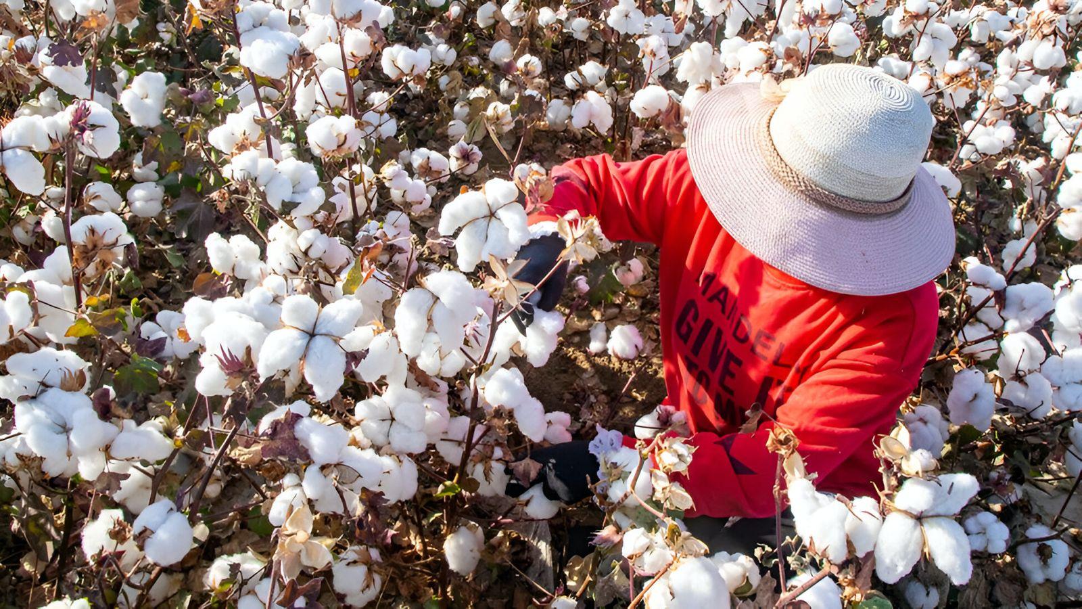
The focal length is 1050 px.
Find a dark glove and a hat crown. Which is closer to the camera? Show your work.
Dark glove: at (537, 277), depth ≈ 148.1 cm
Hat crown: at (853, 131), depth ≈ 131.8 cm
Compare the depths: 131.8 < 148.1
Closer to the camera: hat crown
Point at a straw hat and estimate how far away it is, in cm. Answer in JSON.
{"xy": [826, 179], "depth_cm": 136.3}
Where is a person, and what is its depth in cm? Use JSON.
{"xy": [771, 279], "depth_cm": 156.2}
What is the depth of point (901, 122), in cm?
132.8
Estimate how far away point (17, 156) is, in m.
1.281
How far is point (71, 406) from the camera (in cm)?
120.7
